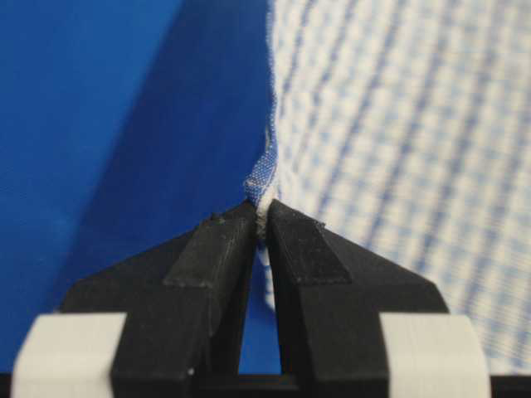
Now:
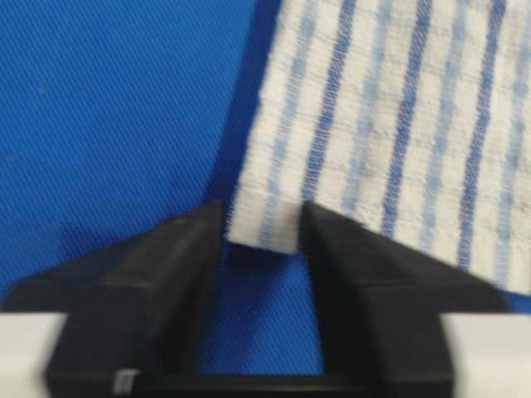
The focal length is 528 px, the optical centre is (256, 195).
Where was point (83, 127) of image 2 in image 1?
hidden
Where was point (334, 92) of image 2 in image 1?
[483, 263]
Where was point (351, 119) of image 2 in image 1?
[495, 285]
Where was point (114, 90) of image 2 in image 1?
hidden
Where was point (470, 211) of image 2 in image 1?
out of view
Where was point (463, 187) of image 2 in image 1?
out of view
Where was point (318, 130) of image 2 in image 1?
[471, 290]
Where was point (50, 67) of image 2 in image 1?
hidden
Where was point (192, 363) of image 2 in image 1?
on the gripper
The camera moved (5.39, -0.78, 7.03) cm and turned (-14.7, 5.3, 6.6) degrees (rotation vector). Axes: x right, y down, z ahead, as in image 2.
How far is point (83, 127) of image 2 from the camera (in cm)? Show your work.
In image 1: hidden, so can't triangulate
Depth ≈ 16.4 cm
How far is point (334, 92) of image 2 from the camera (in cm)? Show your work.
In image 1: (483, 263)
Lens distortion: small
Corrected for the turn = (483, 263) rotated by (14.7, -5.3, -6.6) degrees = (427, 104)
Shift in x = 427 - 334 = 93 px
Pixels from centre = 427 - 256 = 171 px
Depth = (focal length * move right - pixels from centre * move ahead) / shift = (528 * 5.39 - 171 * 7.03) / 93 = (2845.92 - 1202.13) / 93 = 1643.79 / 93 = 17.7 cm
